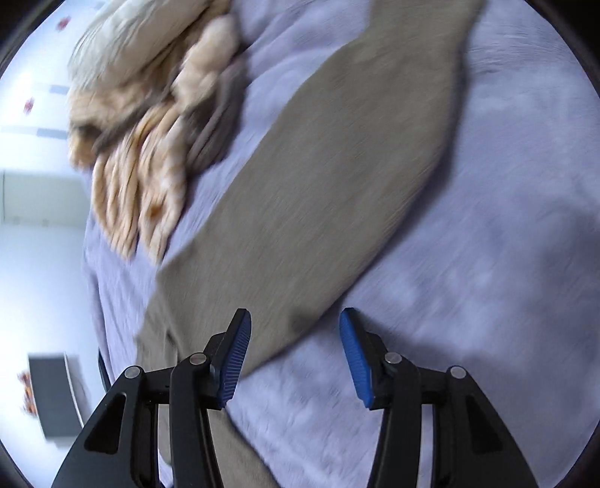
What's the camera depth reading for point (351, 275) (inches)? Tell me briefly. -> Point (351, 275) sits about 5.4 inches away.
Find out if point (348, 205) is farther than 11 inches from the camera
True or false? -> false
How far is point (177, 372) from point (312, 407) (inches)? Tell me briefly. -> Straight line: 5.0 inches.
Ranking point (177, 372) and point (312, 407) by distance from the camera, which comes out farther? Tell me briefly. -> Point (312, 407) is further away.
How far does the camera sit from point (439, 193) (inches)? Tell me briefly. -> 4.5 inches.
Estimate the distance between the camera and point (461, 246). Use inches. Tell me briefly. -> I'd estimate 4.3 inches.
Say the depth of point (343, 166). Use inches. Tell me briefly. -> It's roughly 5.5 inches from the lens.
Taking depth into account, what's the distance between point (343, 166) and point (461, 246) (inches)? Tell me briefly. -> Around 3.5 inches.
